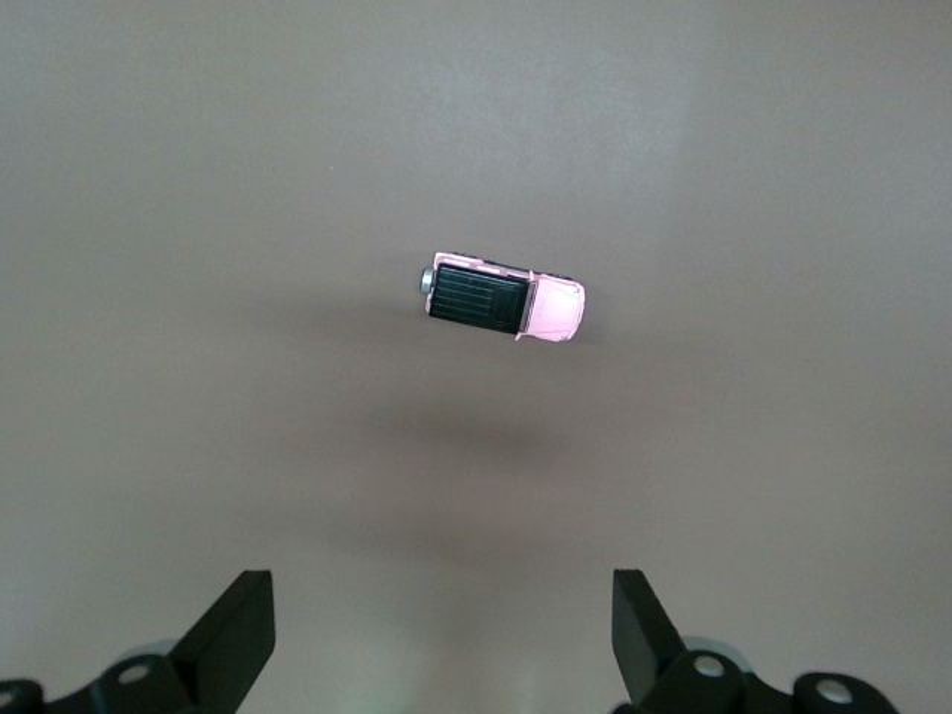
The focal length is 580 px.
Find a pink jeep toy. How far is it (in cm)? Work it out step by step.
Location: (473, 290)
Endpoints: (422, 281), (580, 316)
Apparent span = √((580 − 422)² + (316 − 281)²) = 162 px
Real span ≈ 12.8 cm
Depth = focal length × real span / apparent span = 580 × 12.8 / 162 = 45.8 cm
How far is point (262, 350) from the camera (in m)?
0.50
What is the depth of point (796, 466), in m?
0.52
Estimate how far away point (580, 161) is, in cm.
45.9
